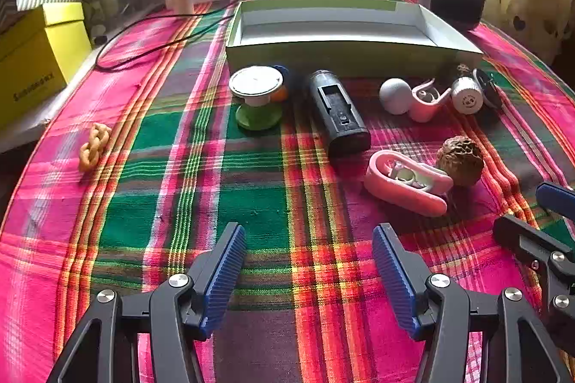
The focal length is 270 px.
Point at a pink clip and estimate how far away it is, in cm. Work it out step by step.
Pixel: (398, 180)
Endpoints: (400, 206), (417, 162)
Apparent size = √((417 − 400)² + (206 − 162)²) = 47 px
Real size ≈ 2.4 cm
Distance from the camera = focal length × real size / apparent size = 270 × 2.4 / 47 = 13.8 cm
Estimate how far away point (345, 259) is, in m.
0.12
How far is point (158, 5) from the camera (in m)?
0.46
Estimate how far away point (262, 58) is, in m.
0.19
